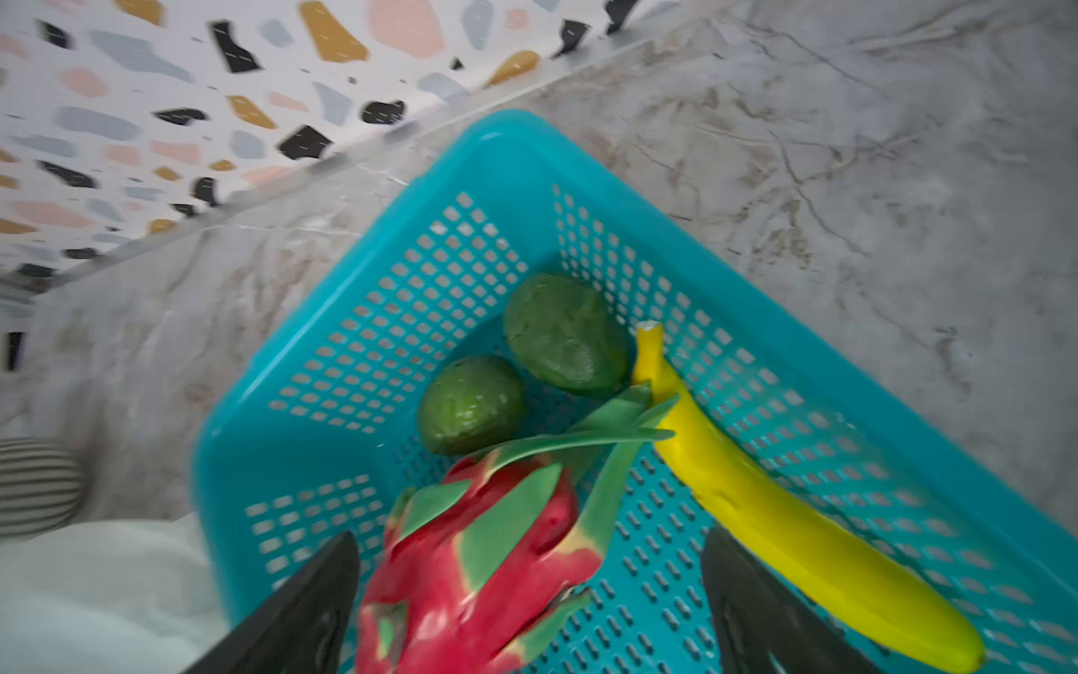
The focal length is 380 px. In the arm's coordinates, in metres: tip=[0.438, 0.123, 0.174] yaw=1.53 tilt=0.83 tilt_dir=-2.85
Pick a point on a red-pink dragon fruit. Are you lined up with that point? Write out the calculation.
Red-pink dragon fruit: at (485, 560)
Where the gripper would land if it went straight down: (593, 506)
Gap right in the picture ≈ -0.040 m
Gap up in the picture ≈ -0.017 m
Picture right, in the arm's axes = (cos(yaw), sin(yaw)) = (cos(1.53), sin(1.53)) = (0.041, 0.999)
Picture up, in the arm's axes = (-sin(yaw), cos(yaw)) = (-0.999, 0.041)
Move = gap right * picture right + gap up * picture up = -0.040 * (0.041, 0.999) + (-0.017) * (-0.999, 0.041) = (0.015, -0.041) m
New position = tip + move = (0.438, 0.123) + (0.015, -0.041) = (0.453, 0.082) m
Length of the move = sqrt(0.015^2 + (-0.041)^2) = 0.044 m
Lined up (within 0.02 m)? 0.044 >= 0.02, so no
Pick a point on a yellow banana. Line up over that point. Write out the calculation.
Yellow banana: at (776, 513)
Where the gripper would land if it went straight down: (593, 506)
Gap right in the picture ≈ 0.078 m
Gap up in the picture ≈ -0.002 m
Picture right, in the arm's axes = (cos(yaw), sin(yaw)) = (cos(1.53), sin(1.53)) = (0.041, 0.999)
Picture up, in the arm's axes = (-sin(yaw), cos(yaw)) = (-0.999, 0.041)
Move = gap right * picture right + gap up * picture up = 0.078 * (0.041, 0.999) + (-0.002) * (-0.999, 0.041) = (0.005, 0.078) m
New position = tip + move = (0.438, 0.123) + (0.005, 0.078) = (0.443, 0.201) m
Length of the move = sqrt(0.005^2 + 0.078^2) = 0.078 m
Already lined up (within 0.02 m)? 0.078 >= 0.02, so no
